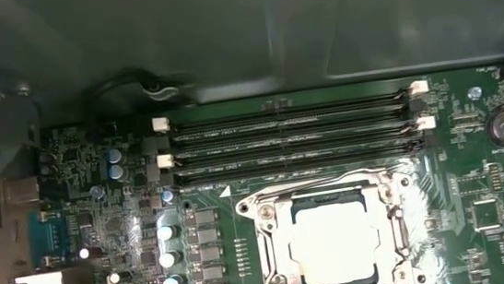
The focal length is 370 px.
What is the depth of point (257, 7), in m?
0.137
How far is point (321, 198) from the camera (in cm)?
20.5
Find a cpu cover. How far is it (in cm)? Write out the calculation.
Location: (277, 249)
Opposite edges: (259, 254), (405, 231)
Apparent size = √((405 - 259)² + (254 - 231)²) = 148 px
True size ≈ 8.4 cm
Depth = focal length · true size / apparent size = 370 · 8.4 / 148 = 21.0 cm
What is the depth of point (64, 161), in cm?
20.9
